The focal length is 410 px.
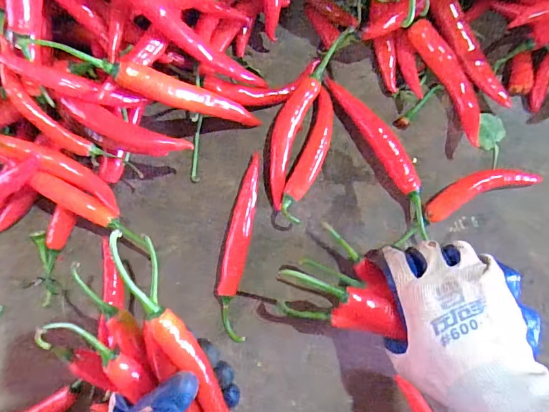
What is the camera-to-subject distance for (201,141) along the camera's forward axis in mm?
386

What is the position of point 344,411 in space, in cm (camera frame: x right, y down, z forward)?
(6.2, 18.1, 36.2)

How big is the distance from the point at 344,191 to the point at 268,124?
94 millimetres

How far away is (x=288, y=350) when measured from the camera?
369 millimetres

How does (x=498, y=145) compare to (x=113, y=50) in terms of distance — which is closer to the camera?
(x=113, y=50)

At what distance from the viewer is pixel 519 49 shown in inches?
14.30

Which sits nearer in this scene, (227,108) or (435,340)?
(435,340)

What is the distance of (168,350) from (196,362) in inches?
0.84

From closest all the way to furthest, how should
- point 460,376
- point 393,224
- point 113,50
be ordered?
point 460,376 < point 113,50 < point 393,224

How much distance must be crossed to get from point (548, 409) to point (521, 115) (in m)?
0.249

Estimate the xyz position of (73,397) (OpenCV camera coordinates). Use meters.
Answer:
(-0.177, 0.168, 0.356)

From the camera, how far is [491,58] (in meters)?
0.369

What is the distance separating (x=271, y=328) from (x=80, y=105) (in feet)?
0.817

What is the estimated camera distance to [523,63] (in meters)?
0.366

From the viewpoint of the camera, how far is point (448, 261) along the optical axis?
0.303 m

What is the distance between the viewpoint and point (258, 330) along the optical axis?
370 mm

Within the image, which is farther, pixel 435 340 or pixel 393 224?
pixel 393 224

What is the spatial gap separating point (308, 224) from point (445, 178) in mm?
130

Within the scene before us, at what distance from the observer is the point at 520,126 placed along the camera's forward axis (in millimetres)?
374

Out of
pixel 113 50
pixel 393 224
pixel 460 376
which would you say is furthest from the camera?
pixel 393 224

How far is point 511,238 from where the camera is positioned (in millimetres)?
361

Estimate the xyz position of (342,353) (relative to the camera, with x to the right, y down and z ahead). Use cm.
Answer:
(6.0, 13.1, 36.4)

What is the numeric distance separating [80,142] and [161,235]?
4.20 inches
